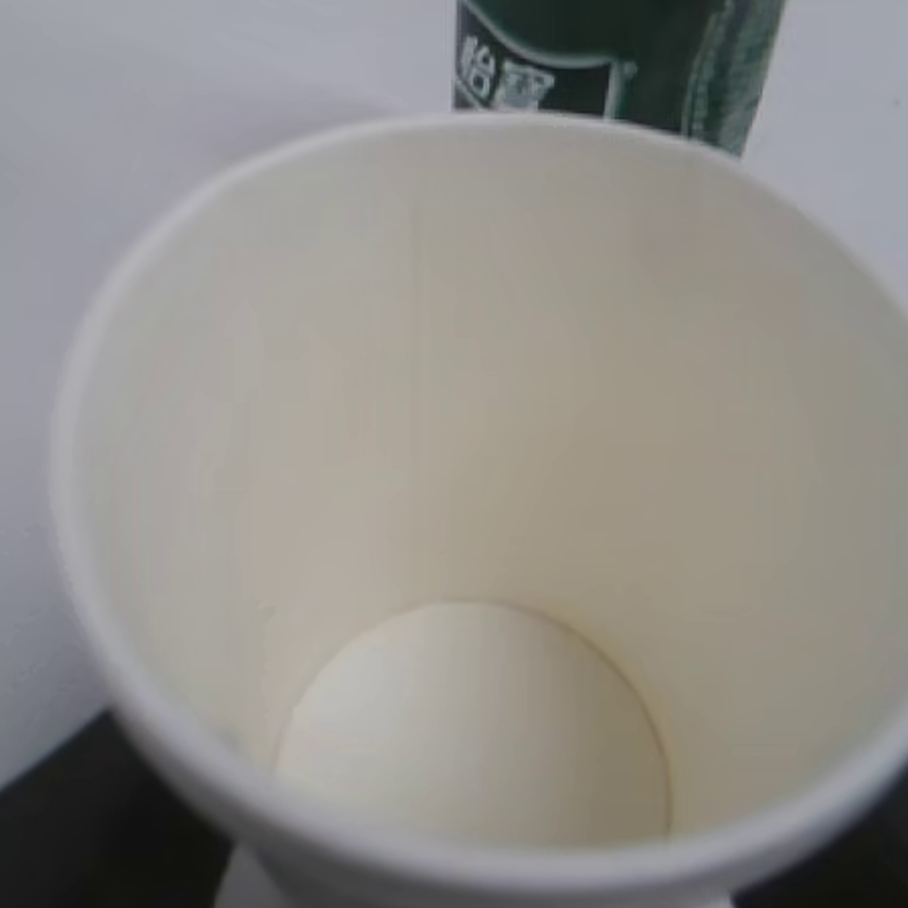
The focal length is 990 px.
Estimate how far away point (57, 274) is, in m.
0.213
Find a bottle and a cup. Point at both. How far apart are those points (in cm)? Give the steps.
Bottle: at (656, 39), depth ~ 16.6 cm
Cup: at (520, 500), depth ~ 14.1 cm
Gap in the image plane ~ 7.8 cm
Depth gap = 16.6 - 14.1 = 2.5 cm
Straight-line distance = sqrt(gap in the image plane**2 + depth gap**2) = sqrt(7.8**2 + 2.5**2) = 8.2 cm
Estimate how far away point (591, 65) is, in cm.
16.9
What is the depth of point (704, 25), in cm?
16.7
